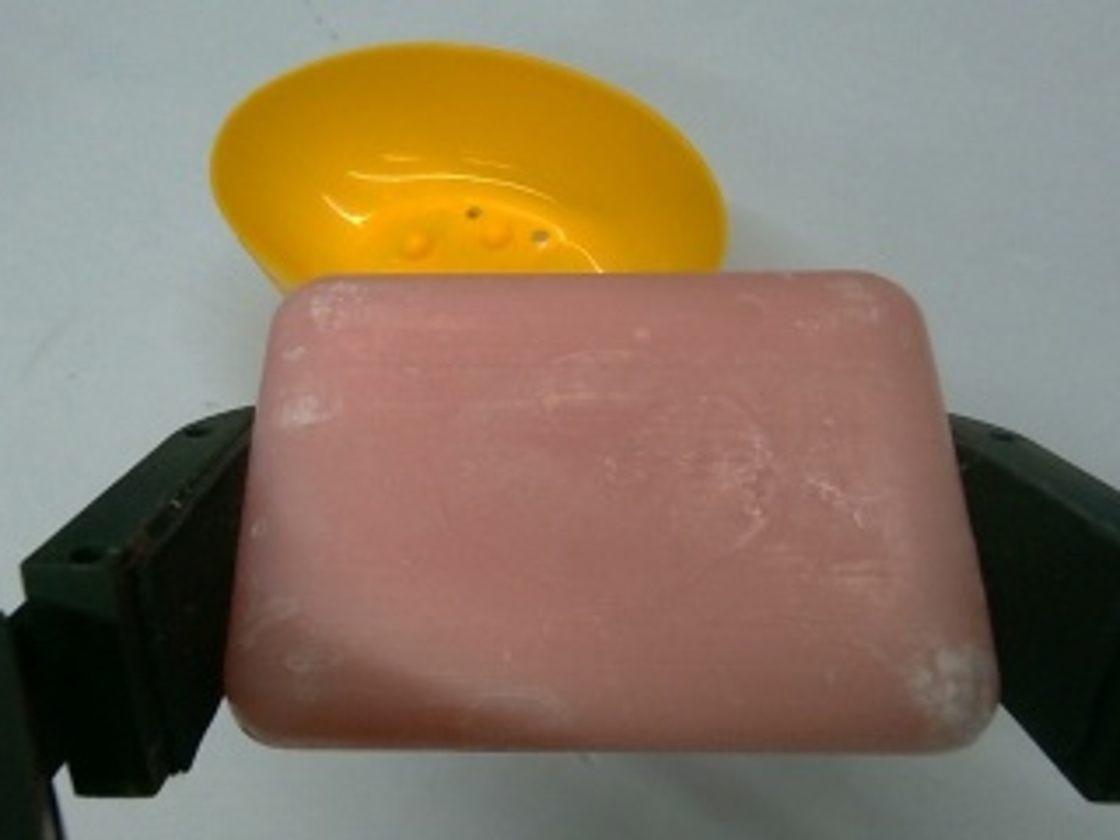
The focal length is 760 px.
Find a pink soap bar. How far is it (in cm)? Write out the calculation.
Pixel: (610, 540)
Edges: (246, 512), (964, 512)
Apparent size = 964 − 246 = 718 px
Physical size ≈ 7.0 cm
Distance from the camera = focal length × physical size / apparent size = 760 × 7.0 / 718 = 7.4 cm
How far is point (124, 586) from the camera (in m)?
0.06
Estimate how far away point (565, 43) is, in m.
0.26
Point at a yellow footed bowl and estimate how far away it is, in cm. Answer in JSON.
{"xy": [418, 155], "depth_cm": 20.0}
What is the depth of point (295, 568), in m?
0.07
